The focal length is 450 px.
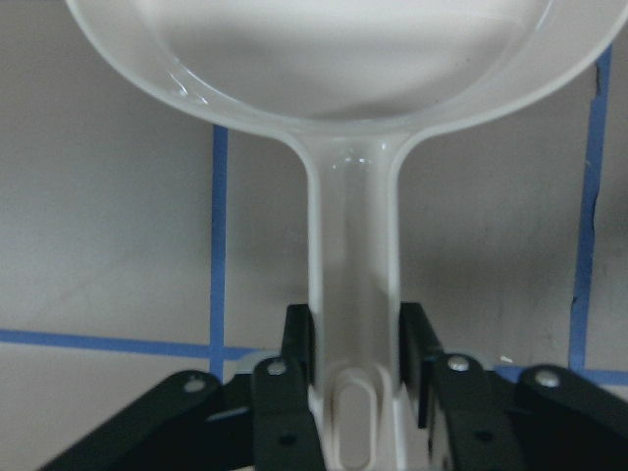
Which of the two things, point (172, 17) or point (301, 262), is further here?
point (301, 262)

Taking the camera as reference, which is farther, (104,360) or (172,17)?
(104,360)

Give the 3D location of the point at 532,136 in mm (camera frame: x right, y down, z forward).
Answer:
(139, -63, 294)

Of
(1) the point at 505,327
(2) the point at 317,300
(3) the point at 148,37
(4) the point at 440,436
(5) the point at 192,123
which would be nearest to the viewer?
(4) the point at 440,436

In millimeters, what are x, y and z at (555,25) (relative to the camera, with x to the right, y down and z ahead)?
(92, -81, 175)

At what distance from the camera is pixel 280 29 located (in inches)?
7.65

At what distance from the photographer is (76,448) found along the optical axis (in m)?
0.08

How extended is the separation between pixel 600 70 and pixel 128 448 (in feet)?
1.09

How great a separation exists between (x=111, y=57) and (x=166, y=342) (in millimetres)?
216

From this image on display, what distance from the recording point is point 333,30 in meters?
0.19

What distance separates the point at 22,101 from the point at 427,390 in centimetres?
34.8

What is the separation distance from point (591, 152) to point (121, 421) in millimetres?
307

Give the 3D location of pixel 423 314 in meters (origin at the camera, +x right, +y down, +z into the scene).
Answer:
(0.033, 0.025, 0.142)

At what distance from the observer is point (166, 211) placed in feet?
1.04

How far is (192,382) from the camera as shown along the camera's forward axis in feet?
0.34

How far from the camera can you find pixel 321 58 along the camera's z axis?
0.20 m

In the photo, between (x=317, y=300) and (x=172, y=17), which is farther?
(x=172, y=17)

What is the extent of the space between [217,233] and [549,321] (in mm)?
227

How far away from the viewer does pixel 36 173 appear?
0.33 meters

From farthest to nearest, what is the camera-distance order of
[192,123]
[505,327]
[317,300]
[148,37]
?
[192,123]
[505,327]
[148,37]
[317,300]

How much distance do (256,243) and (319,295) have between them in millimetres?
167

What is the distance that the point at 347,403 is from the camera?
15.1 centimetres

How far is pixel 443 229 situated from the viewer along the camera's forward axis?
297mm
